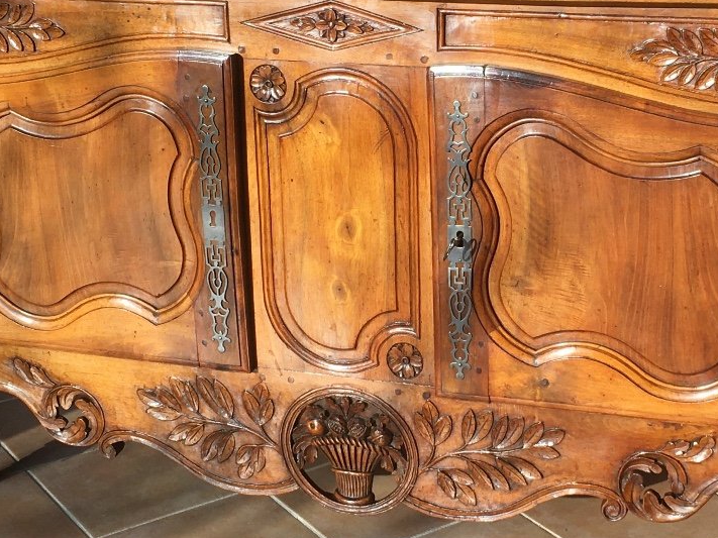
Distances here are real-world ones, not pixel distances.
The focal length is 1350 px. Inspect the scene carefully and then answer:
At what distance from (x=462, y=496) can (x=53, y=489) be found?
0.84m

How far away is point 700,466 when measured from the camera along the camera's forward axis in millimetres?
2057

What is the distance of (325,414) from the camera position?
2240 millimetres

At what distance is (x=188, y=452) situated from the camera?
235 cm

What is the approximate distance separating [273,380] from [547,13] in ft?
2.52

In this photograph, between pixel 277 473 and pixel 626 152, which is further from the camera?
pixel 277 473

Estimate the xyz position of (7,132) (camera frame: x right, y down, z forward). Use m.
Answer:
(-0.58, -0.22, 2.25)

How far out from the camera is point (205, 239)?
218 cm

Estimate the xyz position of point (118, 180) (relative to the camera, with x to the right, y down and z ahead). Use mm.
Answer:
(-388, -144, 2205)

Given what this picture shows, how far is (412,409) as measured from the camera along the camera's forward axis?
2.18 metres

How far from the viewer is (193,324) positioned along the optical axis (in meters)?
2.25

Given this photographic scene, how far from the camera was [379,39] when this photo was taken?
6.49 feet

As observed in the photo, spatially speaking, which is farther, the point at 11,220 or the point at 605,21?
the point at 11,220

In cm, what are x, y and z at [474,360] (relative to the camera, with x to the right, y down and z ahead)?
(18, 14, 210)

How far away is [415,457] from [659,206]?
0.59 metres

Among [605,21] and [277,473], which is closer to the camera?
[605,21]

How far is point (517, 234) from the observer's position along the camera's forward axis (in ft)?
6.62

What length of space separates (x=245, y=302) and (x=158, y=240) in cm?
18

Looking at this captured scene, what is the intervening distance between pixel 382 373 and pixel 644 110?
610 mm

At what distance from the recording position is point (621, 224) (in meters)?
1.96

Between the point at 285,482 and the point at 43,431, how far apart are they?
0.72 metres
